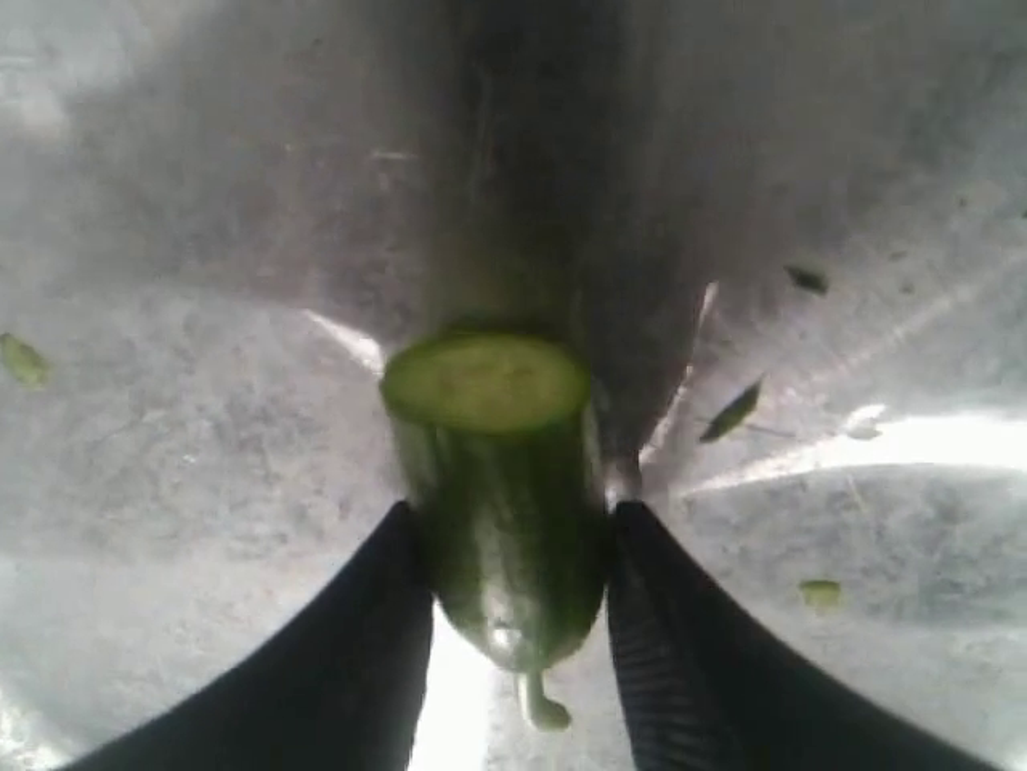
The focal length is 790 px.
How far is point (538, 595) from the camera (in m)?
0.101
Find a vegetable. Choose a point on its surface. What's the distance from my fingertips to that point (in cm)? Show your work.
Where the fingertips would meet: pixel (521, 560), depth ~ 12.0 cm
Vegetable: pixel (490, 466), depth ~ 9.4 cm
Ahead = object depth - fingertip depth = 9.4 - 12.0 = -2.6 cm
Right of the fingertips ~ -0.4 cm
Down from the fingertips ~ -1.8 cm
Total distance = sqrt(ahead**2 + right**2 + down**2) = sqrt((-2.6)**2 + (-0.4)**2 + (-1.8)**2) = 3.2 cm
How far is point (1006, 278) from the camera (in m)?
0.098
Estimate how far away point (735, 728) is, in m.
0.064
